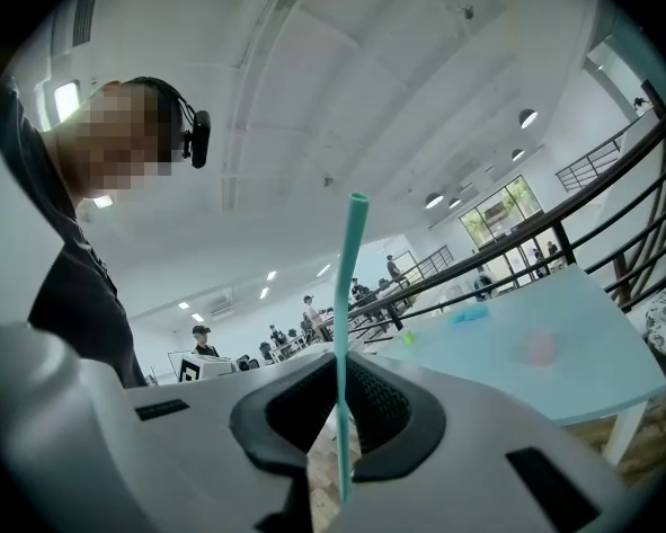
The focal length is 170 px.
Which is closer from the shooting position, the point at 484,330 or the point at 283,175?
the point at 484,330

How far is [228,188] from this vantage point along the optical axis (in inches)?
94.23

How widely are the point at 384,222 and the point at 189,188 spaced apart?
16.677 feet

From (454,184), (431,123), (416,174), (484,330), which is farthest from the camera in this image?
(454,184)

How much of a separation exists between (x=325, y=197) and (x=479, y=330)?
13.732 feet

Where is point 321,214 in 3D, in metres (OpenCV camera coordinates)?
(-0.277, -1.254, 4.031)

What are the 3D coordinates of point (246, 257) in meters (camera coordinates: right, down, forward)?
(-1.555, -0.164, 2.890)

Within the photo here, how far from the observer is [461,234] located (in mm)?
6444

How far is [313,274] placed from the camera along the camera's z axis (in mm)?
7669

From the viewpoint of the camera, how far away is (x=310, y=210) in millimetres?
3864

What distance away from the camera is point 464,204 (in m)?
6.007

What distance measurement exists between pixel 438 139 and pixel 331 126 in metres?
3.301

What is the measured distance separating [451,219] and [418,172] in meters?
3.351

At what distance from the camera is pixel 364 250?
21.646 ft

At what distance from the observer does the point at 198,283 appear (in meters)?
2.347

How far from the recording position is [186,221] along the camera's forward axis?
2397 mm

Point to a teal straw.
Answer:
[342,320]

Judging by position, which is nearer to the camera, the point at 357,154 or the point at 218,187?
the point at 218,187
